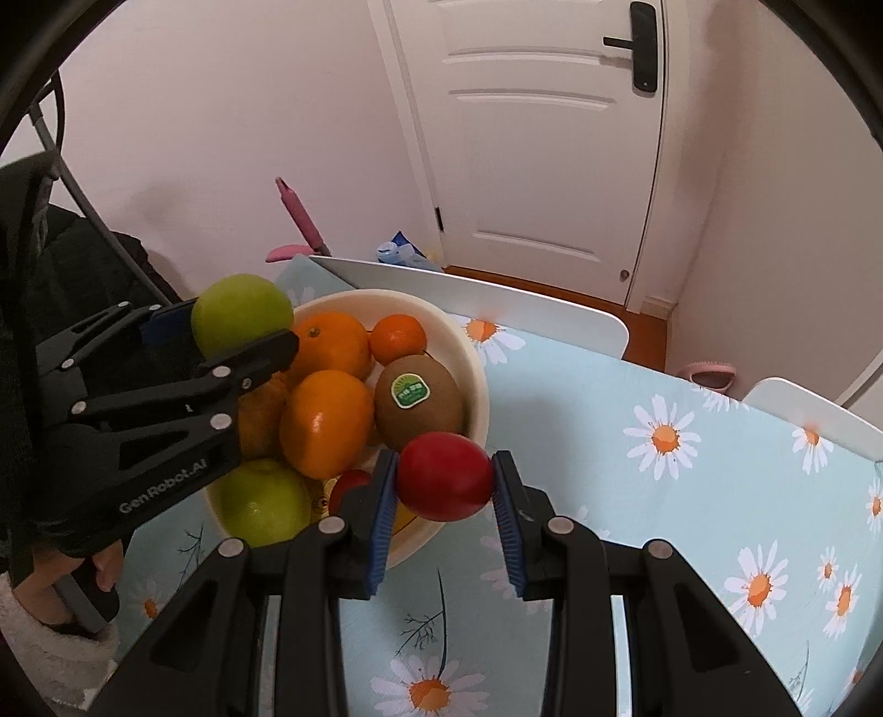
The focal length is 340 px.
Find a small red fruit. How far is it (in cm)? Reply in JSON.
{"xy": [444, 477], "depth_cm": 10.1}
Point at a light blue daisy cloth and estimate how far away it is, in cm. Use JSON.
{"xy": [690, 496], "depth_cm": 15.3}
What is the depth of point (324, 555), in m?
0.064
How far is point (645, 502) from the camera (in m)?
0.159
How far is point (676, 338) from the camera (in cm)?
93.7
